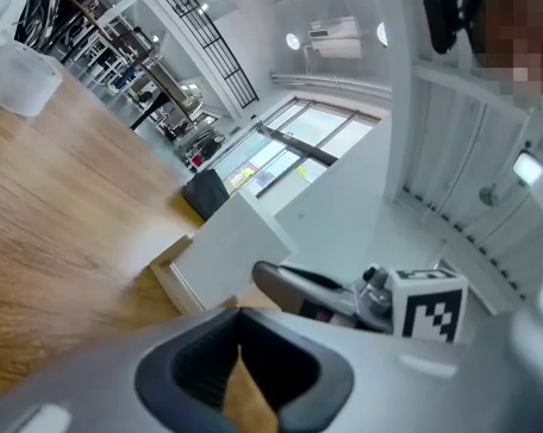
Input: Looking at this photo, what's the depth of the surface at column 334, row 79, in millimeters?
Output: 4018 millimeters from the camera.
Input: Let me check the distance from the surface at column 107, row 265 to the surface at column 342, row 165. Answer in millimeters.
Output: Looks like 3586 millimeters.
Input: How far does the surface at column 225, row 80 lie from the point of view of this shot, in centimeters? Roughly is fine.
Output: It's about 473 centimeters away.
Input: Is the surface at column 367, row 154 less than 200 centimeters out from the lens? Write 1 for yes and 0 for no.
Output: 0
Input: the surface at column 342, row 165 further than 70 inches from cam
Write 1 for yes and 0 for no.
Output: 1
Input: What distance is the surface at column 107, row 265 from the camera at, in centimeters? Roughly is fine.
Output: 12 centimeters from the camera.
